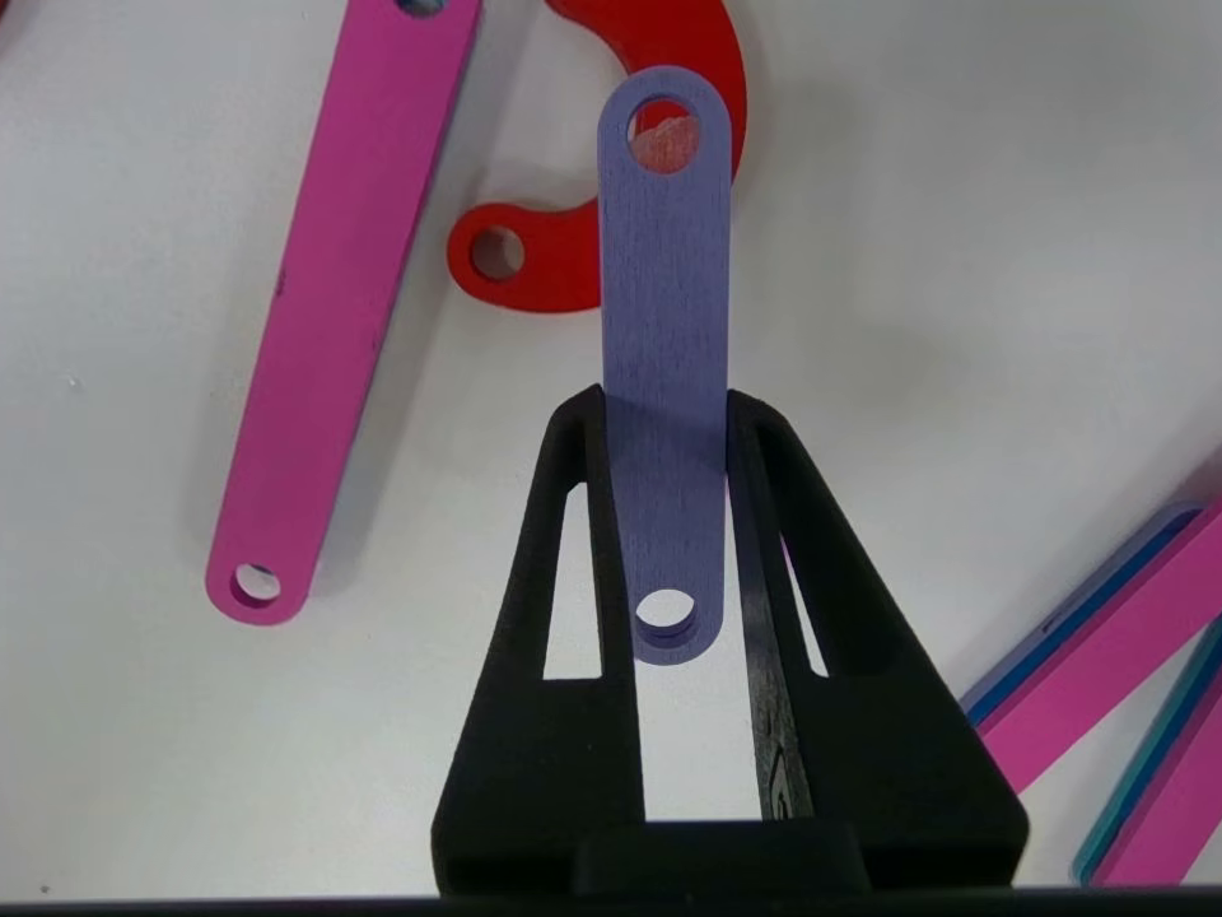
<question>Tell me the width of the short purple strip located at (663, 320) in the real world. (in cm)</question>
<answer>1.8 cm.</answer>
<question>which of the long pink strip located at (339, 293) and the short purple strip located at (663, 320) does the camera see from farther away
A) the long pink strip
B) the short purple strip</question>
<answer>A)</answer>
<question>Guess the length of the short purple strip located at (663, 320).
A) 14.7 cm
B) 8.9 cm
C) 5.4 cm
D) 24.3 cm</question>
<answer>B)</answer>
